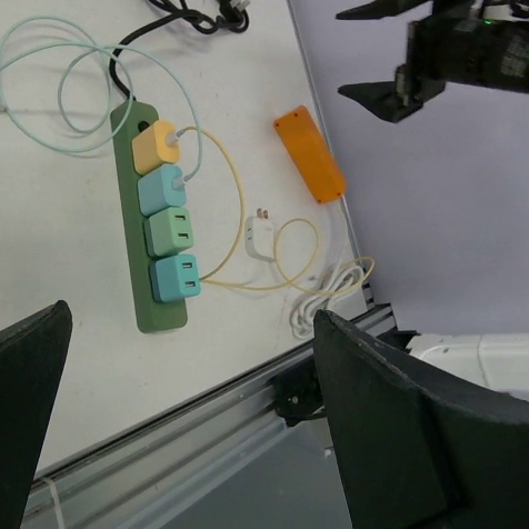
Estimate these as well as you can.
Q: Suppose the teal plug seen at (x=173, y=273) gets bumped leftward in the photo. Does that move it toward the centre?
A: no
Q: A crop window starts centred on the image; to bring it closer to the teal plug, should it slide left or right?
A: left
